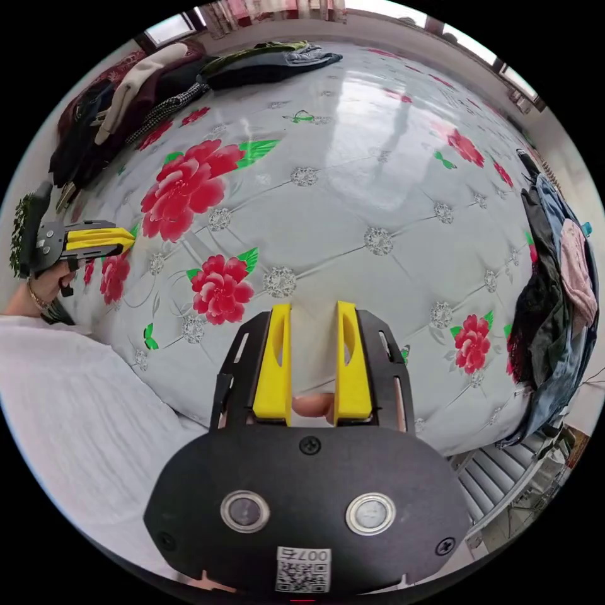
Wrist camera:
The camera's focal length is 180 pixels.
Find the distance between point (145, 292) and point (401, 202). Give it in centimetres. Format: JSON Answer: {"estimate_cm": 35.5}
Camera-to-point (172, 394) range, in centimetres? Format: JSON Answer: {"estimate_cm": 18.1}
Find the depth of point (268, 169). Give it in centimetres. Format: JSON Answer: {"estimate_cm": 18.4}
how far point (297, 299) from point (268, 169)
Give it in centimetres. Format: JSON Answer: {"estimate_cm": 17.4}
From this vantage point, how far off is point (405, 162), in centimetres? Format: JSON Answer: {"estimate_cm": 17.4}
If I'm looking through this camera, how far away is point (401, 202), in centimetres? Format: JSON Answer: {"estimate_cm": 17.2}
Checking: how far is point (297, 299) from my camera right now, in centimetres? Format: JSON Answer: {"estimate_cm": 17.3}
